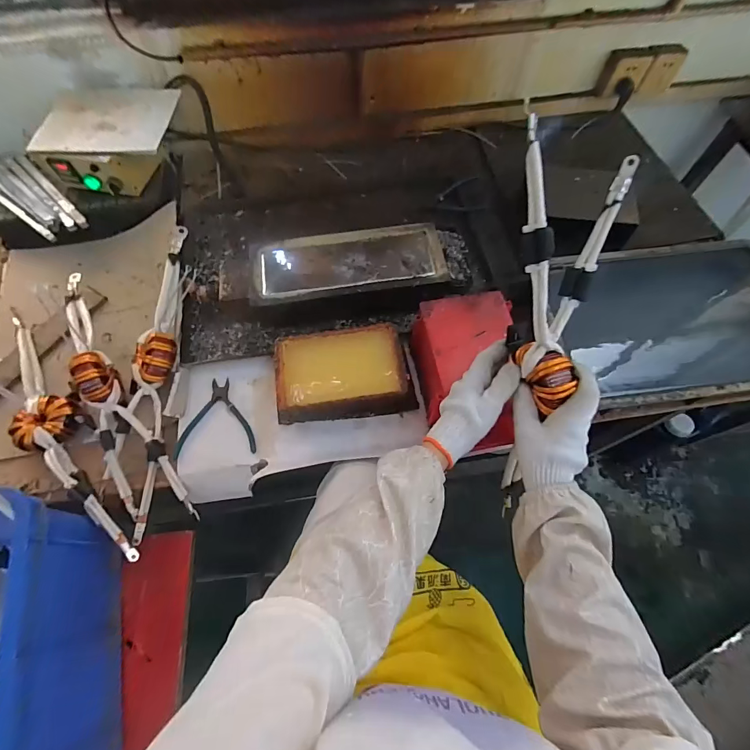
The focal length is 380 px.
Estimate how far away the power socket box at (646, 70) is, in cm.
91.9
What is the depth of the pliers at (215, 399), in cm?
62.7
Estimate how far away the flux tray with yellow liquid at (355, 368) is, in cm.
62.8
